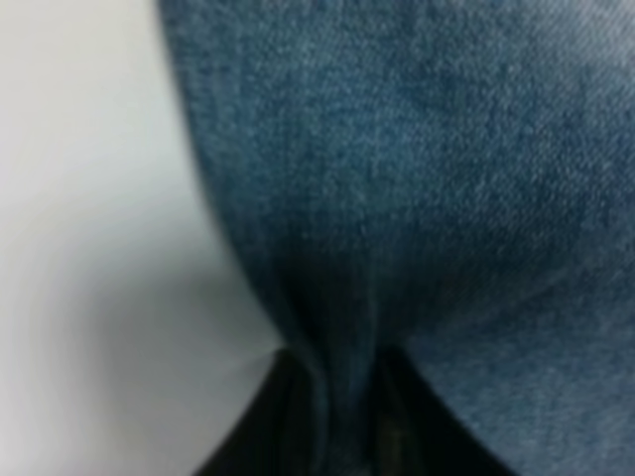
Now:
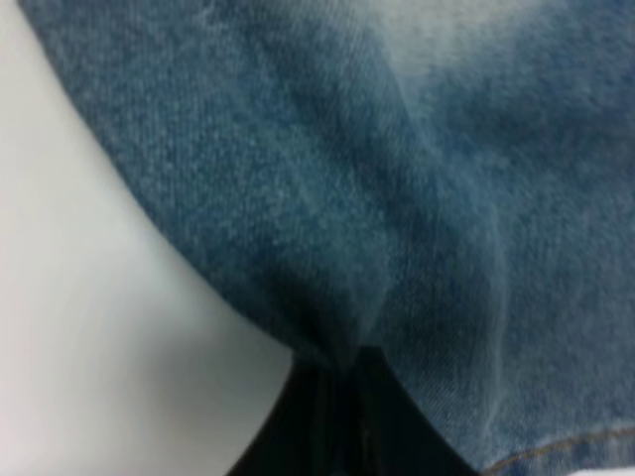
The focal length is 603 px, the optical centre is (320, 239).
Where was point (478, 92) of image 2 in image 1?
out of view
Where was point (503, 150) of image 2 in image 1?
out of view
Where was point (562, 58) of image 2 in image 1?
out of view
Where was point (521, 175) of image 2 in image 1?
out of view
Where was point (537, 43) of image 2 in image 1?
out of view
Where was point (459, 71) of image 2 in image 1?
out of view
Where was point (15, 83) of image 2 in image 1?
out of view
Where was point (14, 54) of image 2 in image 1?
out of view
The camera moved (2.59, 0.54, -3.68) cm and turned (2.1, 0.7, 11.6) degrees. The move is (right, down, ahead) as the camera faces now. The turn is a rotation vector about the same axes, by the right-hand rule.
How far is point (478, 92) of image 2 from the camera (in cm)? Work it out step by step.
Match in image 1: out of view, so can't triangulate
Estimated depth: about 13.3 cm
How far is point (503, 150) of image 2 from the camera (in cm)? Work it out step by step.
Match in image 1: out of view, so can't triangulate
Estimated depth: about 13.8 cm
